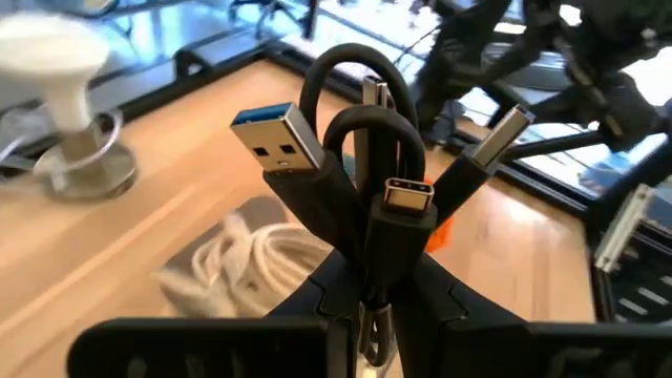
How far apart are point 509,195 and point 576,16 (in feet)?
1.201

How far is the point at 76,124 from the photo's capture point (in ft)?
1.144

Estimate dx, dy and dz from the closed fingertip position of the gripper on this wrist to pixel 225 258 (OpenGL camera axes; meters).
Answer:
(-0.105, -0.036, -0.173)

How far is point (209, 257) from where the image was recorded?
0.286 metres

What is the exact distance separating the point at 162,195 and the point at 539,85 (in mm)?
880

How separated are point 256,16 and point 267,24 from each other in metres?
0.209

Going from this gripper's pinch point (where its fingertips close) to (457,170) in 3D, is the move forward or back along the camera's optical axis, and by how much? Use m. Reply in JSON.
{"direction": "back", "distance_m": 0.027}

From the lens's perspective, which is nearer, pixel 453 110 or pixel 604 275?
pixel 604 275

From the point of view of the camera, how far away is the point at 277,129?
0.066 meters

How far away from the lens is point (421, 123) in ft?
2.132

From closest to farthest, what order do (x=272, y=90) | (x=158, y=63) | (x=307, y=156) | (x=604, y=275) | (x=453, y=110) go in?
(x=307, y=156) < (x=604, y=275) < (x=272, y=90) < (x=453, y=110) < (x=158, y=63)

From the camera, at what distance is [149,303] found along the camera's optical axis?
0.330 meters

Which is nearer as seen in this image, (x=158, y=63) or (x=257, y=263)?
(x=257, y=263)

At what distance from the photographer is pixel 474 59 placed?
1.786 feet

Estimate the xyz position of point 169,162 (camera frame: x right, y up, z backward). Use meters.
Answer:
(-0.231, 0.041, -0.460)

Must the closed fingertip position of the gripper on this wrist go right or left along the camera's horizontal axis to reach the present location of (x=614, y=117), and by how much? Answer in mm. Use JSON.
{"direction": "right", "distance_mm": 231}

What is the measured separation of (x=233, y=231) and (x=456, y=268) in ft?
1.027

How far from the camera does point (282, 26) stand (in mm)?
2832

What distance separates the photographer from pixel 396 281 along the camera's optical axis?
3.22 inches

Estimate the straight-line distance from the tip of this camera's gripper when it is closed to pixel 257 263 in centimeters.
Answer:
18.7

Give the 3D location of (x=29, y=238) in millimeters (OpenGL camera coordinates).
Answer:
(-314, -47, -342)

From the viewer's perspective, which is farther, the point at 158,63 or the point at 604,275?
the point at 158,63

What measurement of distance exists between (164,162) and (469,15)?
501 millimetres

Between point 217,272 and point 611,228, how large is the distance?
0.619 metres

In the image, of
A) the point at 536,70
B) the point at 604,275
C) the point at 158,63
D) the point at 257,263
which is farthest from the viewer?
the point at 158,63

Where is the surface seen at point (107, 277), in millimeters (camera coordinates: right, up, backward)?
(-232, -85, -337)

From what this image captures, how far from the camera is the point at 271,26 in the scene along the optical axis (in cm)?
280.9
